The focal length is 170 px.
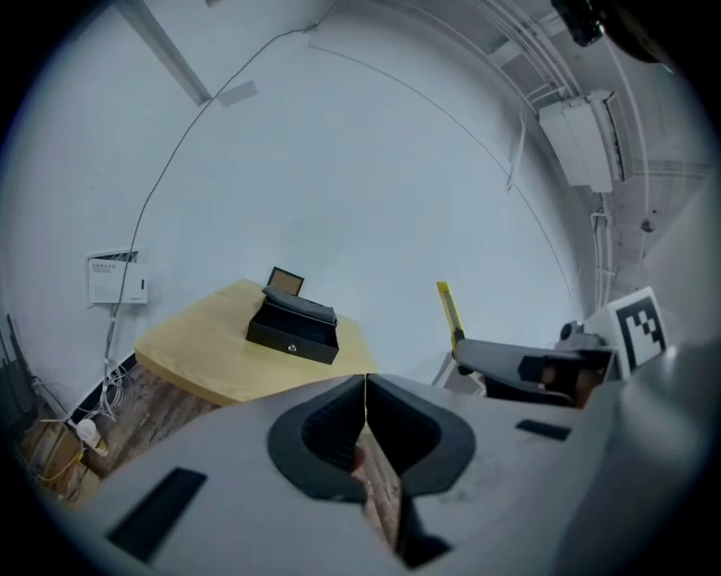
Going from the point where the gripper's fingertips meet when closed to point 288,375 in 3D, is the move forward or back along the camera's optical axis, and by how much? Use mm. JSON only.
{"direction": "forward", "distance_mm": 226}

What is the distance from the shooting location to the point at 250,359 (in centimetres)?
31.9

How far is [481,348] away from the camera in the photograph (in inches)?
4.75

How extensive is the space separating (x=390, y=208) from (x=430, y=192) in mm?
265

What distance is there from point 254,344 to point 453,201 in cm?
113.1

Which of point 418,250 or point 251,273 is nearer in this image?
point 251,273

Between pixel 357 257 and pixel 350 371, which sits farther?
pixel 357 257

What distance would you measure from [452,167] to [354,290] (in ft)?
3.026

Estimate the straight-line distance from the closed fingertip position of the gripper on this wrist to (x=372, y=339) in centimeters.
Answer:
85.9

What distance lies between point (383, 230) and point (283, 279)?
1.750ft

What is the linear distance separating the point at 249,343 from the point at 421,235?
87.9cm

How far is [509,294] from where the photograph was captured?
1156 millimetres

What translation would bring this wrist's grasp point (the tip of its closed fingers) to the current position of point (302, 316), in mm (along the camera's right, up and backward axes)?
(-191, -35, -397)

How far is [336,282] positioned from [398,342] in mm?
519

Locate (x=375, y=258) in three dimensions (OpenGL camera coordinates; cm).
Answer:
(7.0, 15.0, -82.9)

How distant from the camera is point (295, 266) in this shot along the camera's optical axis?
75.1cm

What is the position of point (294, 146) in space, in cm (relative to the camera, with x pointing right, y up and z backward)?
(-30.5, 65.0, -61.5)

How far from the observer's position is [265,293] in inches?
18.37

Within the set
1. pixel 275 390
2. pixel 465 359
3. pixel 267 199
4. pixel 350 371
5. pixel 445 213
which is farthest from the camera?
pixel 445 213

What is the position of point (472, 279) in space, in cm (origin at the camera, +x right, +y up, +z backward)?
(73.5, 5.9, -101.0)

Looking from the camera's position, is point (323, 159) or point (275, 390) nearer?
point (275, 390)

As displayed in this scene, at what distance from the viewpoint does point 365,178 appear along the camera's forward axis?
726mm

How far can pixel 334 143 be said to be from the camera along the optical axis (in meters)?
0.651

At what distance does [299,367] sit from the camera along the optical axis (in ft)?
1.230

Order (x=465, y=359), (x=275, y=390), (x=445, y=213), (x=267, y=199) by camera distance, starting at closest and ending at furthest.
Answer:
(x=465, y=359)
(x=275, y=390)
(x=267, y=199)
(x=445, y=213)

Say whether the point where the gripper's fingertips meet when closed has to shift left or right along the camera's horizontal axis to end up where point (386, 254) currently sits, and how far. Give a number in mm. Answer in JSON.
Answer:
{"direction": "right", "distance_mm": 120}

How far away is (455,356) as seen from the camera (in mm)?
140
